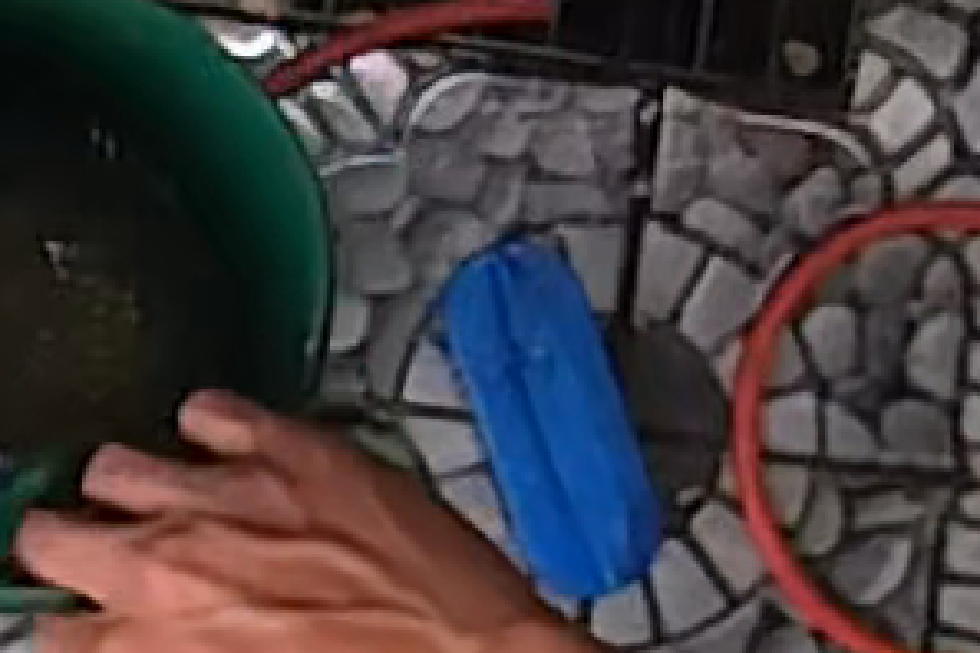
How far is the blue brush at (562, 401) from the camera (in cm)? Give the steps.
Edges: (489, 247), (613, 596)
Actual size parallel to the image plane ≈ 14.2 cm
Size in the image = √((613 - 489)² + (596 - 247)²) = 370 px
Focal length ≈ 2190 px
Depth = focal length × actual size / size in the image = 2190 × 14.2 / 370 = 84.0 cm
